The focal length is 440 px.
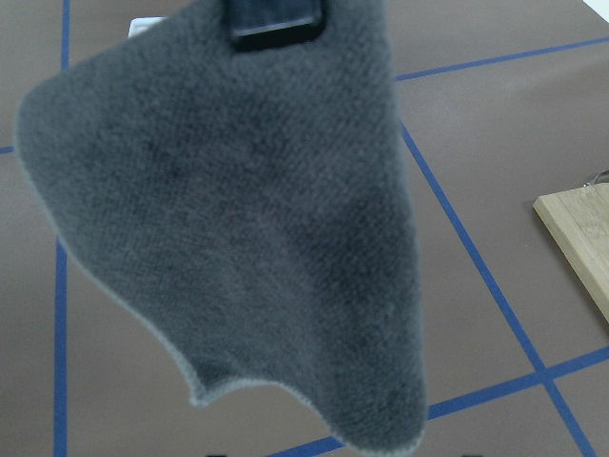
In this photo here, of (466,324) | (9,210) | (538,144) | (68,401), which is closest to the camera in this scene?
(68,401)

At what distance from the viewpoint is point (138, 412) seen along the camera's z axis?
35.5 cm

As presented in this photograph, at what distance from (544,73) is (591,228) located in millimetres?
268

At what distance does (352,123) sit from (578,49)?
26.97 inches

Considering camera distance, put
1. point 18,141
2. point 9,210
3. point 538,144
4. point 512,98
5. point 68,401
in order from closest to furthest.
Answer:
point 18,141
point 68,401
point 9,210
point 538,144
point 512,98

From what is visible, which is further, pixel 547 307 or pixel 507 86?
pixel 507 86

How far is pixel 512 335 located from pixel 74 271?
0.412 metres

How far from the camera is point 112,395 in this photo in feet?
1.185

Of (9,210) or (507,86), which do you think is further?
(507,86)

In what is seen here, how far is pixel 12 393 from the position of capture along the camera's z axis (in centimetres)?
36.1

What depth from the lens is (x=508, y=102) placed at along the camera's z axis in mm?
568

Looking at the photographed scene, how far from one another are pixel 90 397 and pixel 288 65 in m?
0.354

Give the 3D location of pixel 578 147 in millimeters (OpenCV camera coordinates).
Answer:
(325, -96, 525)

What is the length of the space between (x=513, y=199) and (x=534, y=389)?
0.668ft

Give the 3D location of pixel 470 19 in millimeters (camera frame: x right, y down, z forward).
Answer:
(252, -318, 672)

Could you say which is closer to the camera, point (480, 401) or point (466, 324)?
point (480, 401)

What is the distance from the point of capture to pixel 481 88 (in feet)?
1.912

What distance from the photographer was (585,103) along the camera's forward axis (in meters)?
0.568

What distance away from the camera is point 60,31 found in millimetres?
640

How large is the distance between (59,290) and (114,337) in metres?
0.076

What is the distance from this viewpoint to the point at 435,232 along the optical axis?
1.490ft

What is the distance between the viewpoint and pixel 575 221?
446 millimetres

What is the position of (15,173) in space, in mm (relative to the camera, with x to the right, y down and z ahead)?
(-324, -60, 490)
